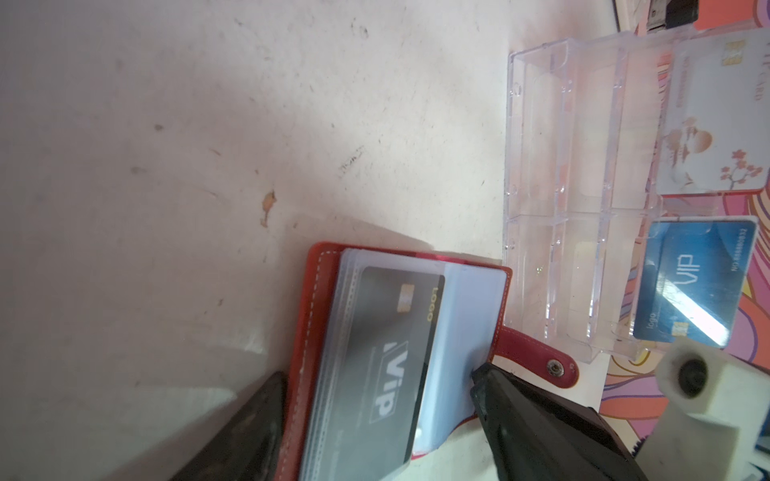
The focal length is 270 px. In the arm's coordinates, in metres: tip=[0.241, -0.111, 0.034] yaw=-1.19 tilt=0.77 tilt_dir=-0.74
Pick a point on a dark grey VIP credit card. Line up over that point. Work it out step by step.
Dark grey VIP credit card: at (391, 354)
Going straight down, the gripper lands at: (366, 375)
Error right in the image ≈ 0.014 m
Error up in the image ≈ 0.003 m
Image right, in the arm's axes = (cos(yaw), sin(yaw)) = (cos(-1.19), sin(-1.19)) = (0.372, -0.928)
Image up, in the arm's axes = (-sin(yaw), cos(yaw)) = (0.928, 0.372)
Move = error right * image right + error up * image up = 0.014 * (0.372, -0.928) + 0.003 * (0.928, 0.372) = (0.008, -0.012) m
Goal = tip + move = (0.241, -0.111) + (0.008, -0.012) = (0.249, -0.123) m
Length of the move = sqrt(0.008^2 + (-0.012)^2) = 0.014 m
Lined up before moving (within 0.02 m)? 0.014 < 0.02, so yes
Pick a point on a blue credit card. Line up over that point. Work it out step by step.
Blue credit card: at (696, 283)
Going straight down, the gripper lands at: (366, 375)
Error right in the image ≈ 0.232 m
Error up in the image ≈ 0.004 m
Image right, in the arm's axes = (cos(yaw), sin(yaw)) = (cos(-1.19), sin(-1.19)) = (0.372, -0.928)
Image up, in the arm's axes = (-sin(yaw), cos(yaw)) = (0.928, 0.372)
Move = error right * image right + error up * image up = 0.232 * (0.372, -0.928) + 0.004 * (0.928, 0.372) = (0.090, -0.214) m
Goal = tip + move = (0.241, -0.111) + (0.090, -0.214) = (0.331, -0.325) m
Length of the move = sqrt(0.090^2 + (-0.214)^2) = 0.232 m
Lined up before moving (within 0.02 m)? 0.232 >= 0.02, so no
